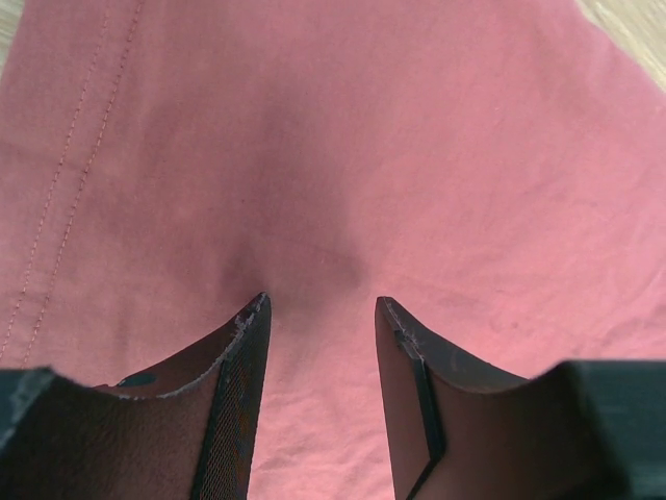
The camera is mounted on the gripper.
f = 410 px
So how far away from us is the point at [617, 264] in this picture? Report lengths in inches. roughly 9.0 inches
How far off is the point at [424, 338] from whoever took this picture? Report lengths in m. roughly 0.098 metres
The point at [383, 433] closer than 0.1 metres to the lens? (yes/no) no
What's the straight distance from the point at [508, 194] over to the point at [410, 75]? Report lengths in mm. roughly 72 millimetres
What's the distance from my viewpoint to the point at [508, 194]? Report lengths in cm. roughly 17.9 centimetres
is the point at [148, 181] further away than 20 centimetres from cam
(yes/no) no
